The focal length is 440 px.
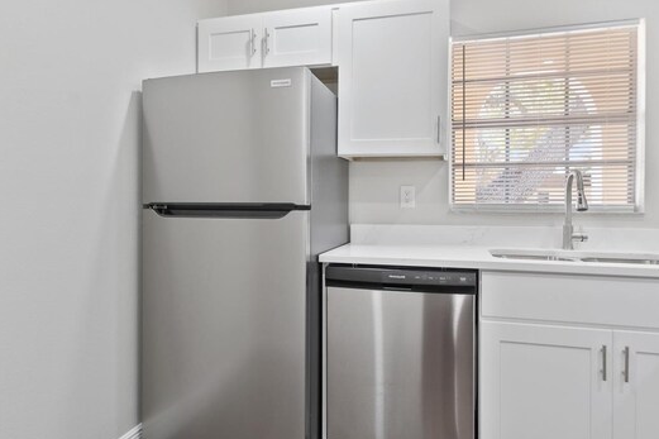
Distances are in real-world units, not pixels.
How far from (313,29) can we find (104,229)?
1.38 metres

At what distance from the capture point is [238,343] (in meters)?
1.81

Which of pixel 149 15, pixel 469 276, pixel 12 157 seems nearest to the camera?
pixel 12 157

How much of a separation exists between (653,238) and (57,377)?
2633mm

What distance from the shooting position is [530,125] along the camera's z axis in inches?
88.8

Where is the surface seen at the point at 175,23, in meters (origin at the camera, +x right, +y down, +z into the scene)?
(-0.78, -0.99, 2.25)

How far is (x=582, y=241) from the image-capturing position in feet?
6.99

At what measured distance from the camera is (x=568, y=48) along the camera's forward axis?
7.24 feet

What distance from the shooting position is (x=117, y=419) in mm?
1876

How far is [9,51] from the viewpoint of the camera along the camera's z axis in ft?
4.67

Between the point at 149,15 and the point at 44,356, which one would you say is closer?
the point at 44,356

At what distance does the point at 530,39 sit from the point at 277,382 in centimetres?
209

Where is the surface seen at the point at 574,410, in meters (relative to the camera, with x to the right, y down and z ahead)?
(0.94, 0.73, 1.63)

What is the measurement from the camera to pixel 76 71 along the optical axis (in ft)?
5.49

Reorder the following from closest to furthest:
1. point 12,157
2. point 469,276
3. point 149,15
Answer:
point 12,157, point 469,276, point 149,15

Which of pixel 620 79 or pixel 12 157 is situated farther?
pixel 620 79

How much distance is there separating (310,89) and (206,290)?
0.94m

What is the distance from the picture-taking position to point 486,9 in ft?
7.59

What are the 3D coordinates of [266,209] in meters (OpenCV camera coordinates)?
(-0.26, -0.04, 1.80)

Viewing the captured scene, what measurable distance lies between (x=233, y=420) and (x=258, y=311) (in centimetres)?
47

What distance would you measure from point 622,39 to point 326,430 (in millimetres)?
2334

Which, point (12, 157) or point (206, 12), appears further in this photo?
point (206, 12)

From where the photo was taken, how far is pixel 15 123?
144 cm
